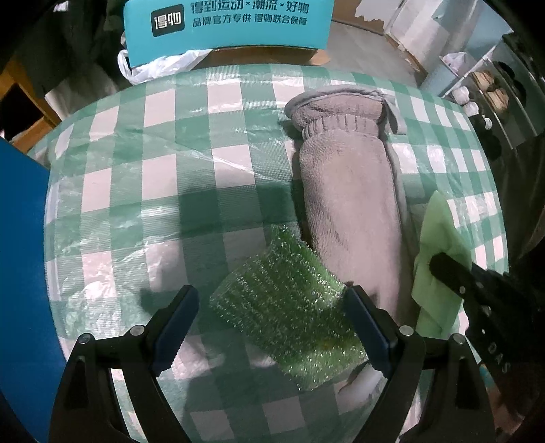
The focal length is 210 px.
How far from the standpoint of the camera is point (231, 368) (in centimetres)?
12.8

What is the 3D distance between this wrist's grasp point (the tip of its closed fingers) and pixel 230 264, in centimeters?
3.3

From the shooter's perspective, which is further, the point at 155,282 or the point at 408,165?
the point at 408,165

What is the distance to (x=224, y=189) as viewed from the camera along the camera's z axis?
0.494 feet

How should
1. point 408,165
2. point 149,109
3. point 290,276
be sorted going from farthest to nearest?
point 408,165 → point 149,109 → point 290,276

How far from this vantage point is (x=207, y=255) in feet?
0.47

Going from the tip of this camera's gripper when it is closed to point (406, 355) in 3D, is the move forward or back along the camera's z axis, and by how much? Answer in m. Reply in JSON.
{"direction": "back", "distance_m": 0.078}

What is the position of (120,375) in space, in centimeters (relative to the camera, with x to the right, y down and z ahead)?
(-12.0, 11.6, 10.2)

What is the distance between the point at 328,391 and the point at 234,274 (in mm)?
125

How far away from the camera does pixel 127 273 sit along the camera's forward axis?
124 mm

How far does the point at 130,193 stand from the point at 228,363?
14.8 centimetres

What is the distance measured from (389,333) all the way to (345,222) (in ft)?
0.22

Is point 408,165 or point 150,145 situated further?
point 408,165

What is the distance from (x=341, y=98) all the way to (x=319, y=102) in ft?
0.05

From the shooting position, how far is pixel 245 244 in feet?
0.49

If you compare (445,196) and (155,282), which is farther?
(445,196)

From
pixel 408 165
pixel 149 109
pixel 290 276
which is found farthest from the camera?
pixel 408 165

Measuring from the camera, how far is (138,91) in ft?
0.45

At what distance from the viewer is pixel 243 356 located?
0.13 m

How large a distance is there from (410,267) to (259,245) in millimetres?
122

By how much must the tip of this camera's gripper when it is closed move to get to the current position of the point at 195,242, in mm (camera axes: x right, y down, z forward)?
(-54, -26, 11)

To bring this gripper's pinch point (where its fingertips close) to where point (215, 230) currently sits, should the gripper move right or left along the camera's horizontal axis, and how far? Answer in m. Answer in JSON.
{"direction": "left", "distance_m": 0.039}

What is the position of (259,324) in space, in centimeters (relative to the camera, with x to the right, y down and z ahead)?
(-0.8, 6.1, 12.5)

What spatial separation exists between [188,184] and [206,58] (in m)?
0.28

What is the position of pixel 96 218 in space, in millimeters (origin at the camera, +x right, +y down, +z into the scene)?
(-138, -9, 122)

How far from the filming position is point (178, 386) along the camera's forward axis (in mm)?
115

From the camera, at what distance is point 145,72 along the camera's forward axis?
0.717 feet
